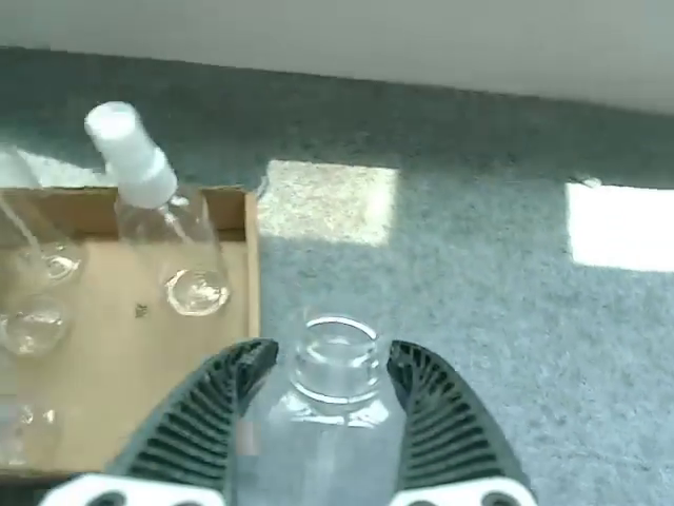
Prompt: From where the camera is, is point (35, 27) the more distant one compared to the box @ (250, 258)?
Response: Yep

